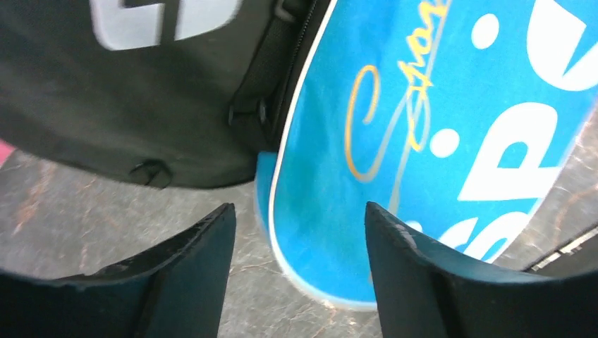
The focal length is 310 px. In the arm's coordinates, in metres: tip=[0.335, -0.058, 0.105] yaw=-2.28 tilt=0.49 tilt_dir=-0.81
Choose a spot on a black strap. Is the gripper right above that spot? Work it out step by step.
Black strap: pixel (271, 63)
Spot straight below the gripper: (296, 173)
Error right in the picture: about -0.013 m
Error up in the picture: about 0.064 m
Picture right, in the arm's axes = (cos(yaw), sin(yaw)) = (cos(-2.28), sin(-2.28)) = (-0.651, -0.759)
Picture up, in the arm's axes = (-sin(yaw), cos(yaw)) = (0.759, -0.651)
Move = error right * picture right + error up * picture up = -0.013 * (-0.651, -0.759) + 0.064 * (0.759, -0.651) = (0.057, -0.032) m
New position = tip + move = (0.335, -0.058) + (0.057, -0.032) = (0.392, -0.090) m
Distance to move = sqrt(0.057^2 + (-0.032)^2) = 0.065 m
Lined up (within 0.02 m)? 0.065 >= 0.02, so no
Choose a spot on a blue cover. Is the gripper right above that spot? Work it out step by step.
Blue cover: pixel (445, 98)
Spot straight below the gripper: (296, 173)
Error right in the picture: about 0.091 m
Error up in the picture: about 0.043 m
Picture right, in the arm's axes = (cos(yaw), sin(yaw)) = (cos(-2.28), sin(-2.28)) = (-0.651, -0.759)
Picture up, in the arm's axes = (-sin(yaw), cos(yaw)) = (0.759, -0.651)
Move = error right * picture right + error up * picture up = 0.091 * (-0.651, -0.759) + 0.043 * (0.759, -0.651) = (-0.027, -0.097) m
New position = tip + move = (0.335, -0.058) + (-0.027, -0.097) = (0.308, -0.155) m
Distance to move = sqrt((-0.027)^2 + (-0.097)^2) = 0.101 m
Lined up (within 0.02 m)? 0.101 >= 0.02, so no
